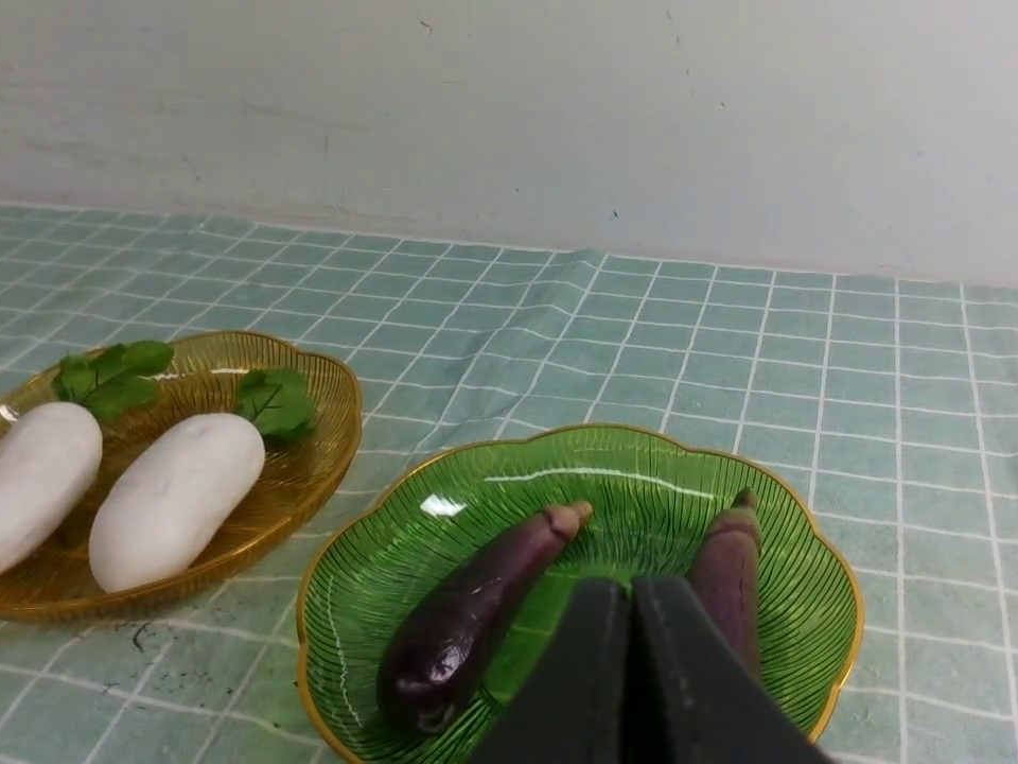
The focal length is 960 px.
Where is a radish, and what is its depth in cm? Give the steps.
Pixel: (179, 489)
Endpoints: (156, 442), (233, 509)
Apparent span = sqrt((233 - 156)^2 + (509 - 442)^2) = 102 px
Real span: about 5.5 cm
Depth = focal length * real span / apparent span = 960 * 5.5 / 102 = 51.8 cm
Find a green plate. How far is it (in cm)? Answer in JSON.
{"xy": [655, 484], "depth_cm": 52.5}
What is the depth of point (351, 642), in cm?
44.0
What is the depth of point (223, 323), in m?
0.745
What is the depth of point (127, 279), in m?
0.816
